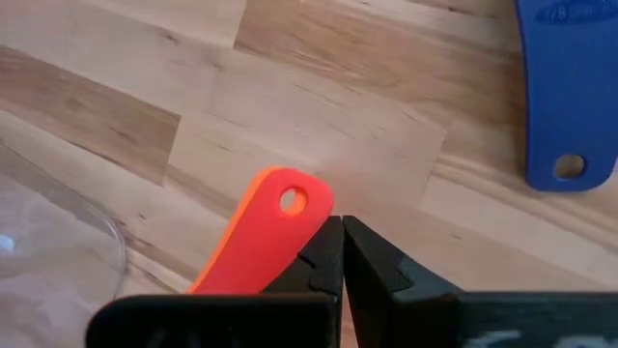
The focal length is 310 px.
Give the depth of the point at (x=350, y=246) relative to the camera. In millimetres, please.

~86 mm

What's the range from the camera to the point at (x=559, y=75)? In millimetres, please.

~112 mm

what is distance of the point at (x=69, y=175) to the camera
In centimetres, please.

~20.6 cm

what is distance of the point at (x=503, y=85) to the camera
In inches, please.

~5.3 in

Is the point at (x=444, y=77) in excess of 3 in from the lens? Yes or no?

yes

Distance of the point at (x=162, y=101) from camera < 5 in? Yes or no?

no

